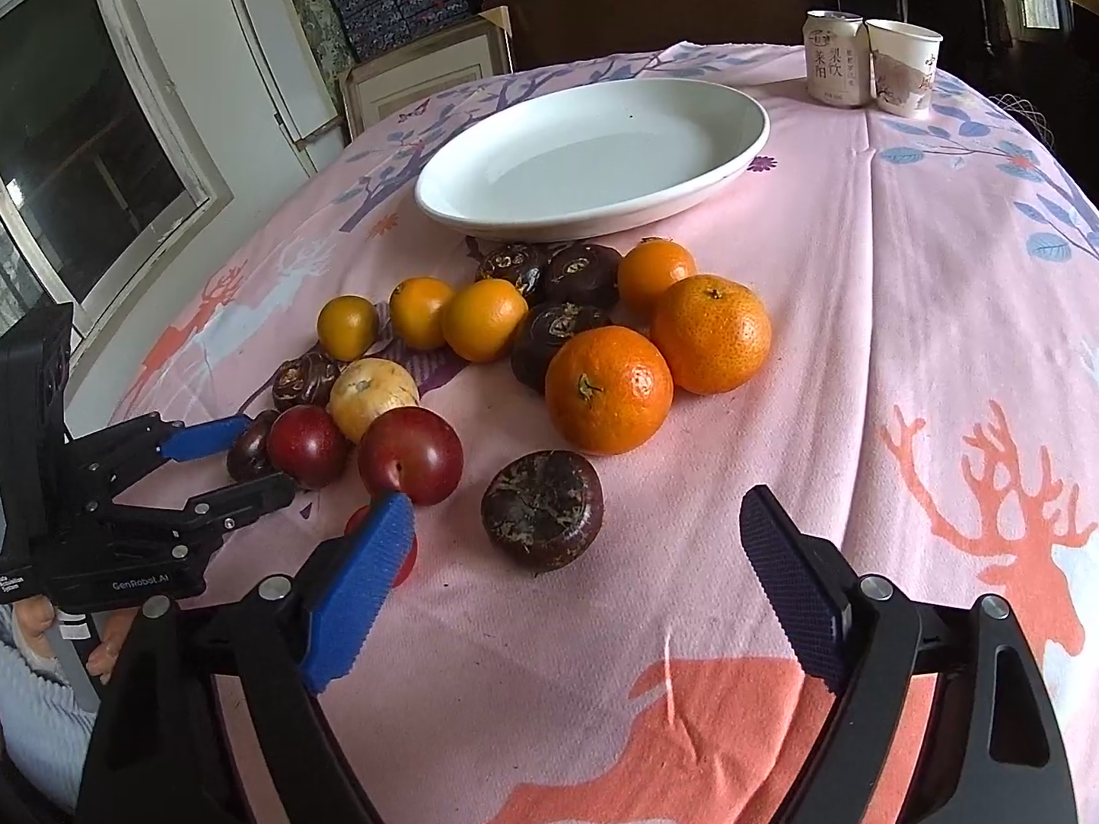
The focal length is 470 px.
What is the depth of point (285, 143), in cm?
116.7
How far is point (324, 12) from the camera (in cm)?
109.6
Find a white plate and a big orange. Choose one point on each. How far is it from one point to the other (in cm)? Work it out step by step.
White plate: at (603, 158), depth ~ 32.7 cm
Big orange: at (606, 381), depth ~ 14.8 cm
Difference in the image plane ~ 16.1 cm
Depth difference = 32.7 - 14.8 = 17.9 cm
Distance = sqrt(difference in the image plane**2 + depth difference**2) = sqrt(16.1**2 + 17.9**2) = 24.1 cm
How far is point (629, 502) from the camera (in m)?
0.158
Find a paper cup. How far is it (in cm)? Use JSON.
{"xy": [903, 52], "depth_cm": 25.2}
